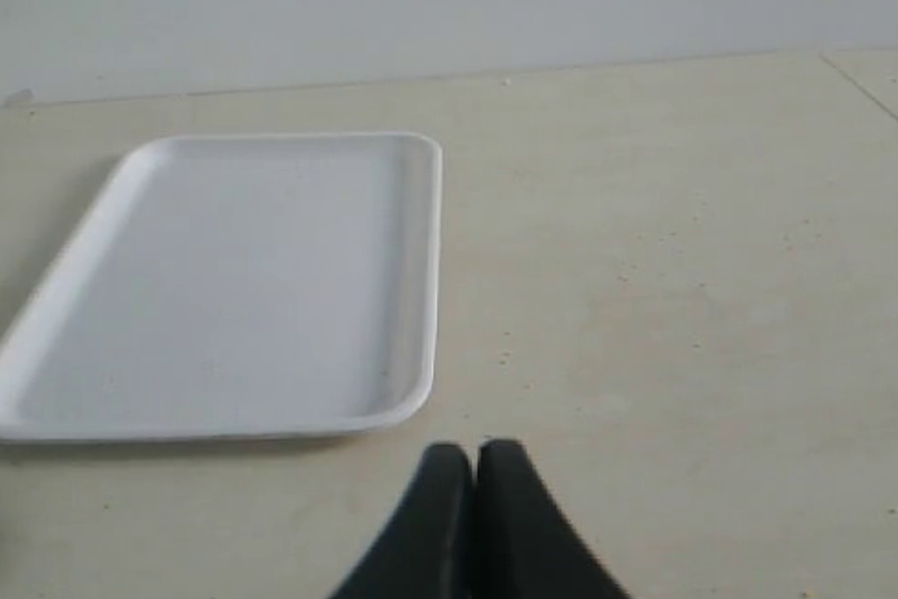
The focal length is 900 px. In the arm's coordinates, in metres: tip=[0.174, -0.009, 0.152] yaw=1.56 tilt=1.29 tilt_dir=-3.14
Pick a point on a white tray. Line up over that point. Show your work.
White tray: pixel (245, 283)
Where the gripper would land: below the picture
Offset right in the picture ≈ -0.121 m
Offset up in the picture ≈ 0.287 m
Picture right, in the arm's axes = (cos(yaw), sin(yaw)) = (cos(1.56), sin(1.56)) = (0.011, 1.000)
Picture up, in the arm's axes = (-sin(yaw), cos(yaw)) = (-1.000, 0.011)
Move = offset right × picture right + offset up × picture up = -0.121 × (0.011, 1.000) + 0.287 × (-1.000, 0.011) = (-0.288, -0.118) m
Target = tip + move = (0.174, -0.009) + (-0.288, -0.118) = (-0.114, -0.127) m
Distance to move = √((-0.288)² + (-0.118)²) = 0.311 m
Lined up before moving (within 0.02 m)? 0.311 ≥ 0.02, so no
